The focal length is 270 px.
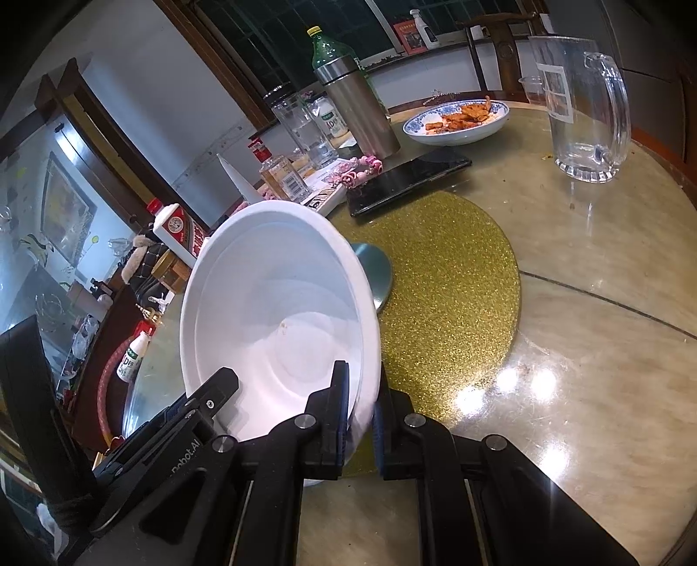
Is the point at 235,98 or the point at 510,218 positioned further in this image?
the point at 235,98

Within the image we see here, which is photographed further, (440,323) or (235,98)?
(235,98)

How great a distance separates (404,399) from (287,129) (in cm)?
55.0

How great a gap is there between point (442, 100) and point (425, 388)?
2.428ft

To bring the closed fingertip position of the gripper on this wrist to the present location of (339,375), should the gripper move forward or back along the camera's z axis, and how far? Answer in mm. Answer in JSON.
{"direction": "back", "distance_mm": 23}

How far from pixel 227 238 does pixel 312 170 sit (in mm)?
452

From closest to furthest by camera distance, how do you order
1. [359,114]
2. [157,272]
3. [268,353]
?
[268,353]
[359,114]
[157,272]

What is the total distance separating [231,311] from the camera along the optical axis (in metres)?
0.178

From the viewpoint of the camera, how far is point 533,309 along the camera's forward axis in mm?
175

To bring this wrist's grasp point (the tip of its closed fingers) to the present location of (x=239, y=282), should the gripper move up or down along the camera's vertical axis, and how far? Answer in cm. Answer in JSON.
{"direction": "up", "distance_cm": 4.8}

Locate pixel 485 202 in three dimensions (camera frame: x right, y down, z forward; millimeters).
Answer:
(146, -110, 263)

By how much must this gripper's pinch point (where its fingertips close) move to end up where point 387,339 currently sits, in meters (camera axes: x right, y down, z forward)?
(0.023, -0.006, 0.073)

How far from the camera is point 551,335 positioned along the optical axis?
157mm

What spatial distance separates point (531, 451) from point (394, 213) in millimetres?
267

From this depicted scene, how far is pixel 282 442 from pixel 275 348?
0.378 ft

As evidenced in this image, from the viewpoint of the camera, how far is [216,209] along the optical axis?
173.5 centimetres

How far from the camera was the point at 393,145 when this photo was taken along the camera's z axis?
0.388 meters

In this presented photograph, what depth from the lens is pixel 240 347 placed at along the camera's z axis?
18.0 cm

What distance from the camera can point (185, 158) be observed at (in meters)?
1.415

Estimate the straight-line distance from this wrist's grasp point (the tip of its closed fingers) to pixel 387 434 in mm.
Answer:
55

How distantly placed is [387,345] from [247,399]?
0.110 meters

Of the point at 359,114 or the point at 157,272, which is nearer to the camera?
the point at 359,114

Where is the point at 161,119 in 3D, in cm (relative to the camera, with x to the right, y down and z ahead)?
(-132.6, -122.7, 114.9)

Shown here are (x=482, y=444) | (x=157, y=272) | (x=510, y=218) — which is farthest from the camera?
(x=157, y=272)

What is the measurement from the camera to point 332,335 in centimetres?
16.0

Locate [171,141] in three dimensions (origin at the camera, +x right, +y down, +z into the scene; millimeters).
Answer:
(-1286, -1100, 1292)

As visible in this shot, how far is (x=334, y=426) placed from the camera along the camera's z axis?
0.079 m
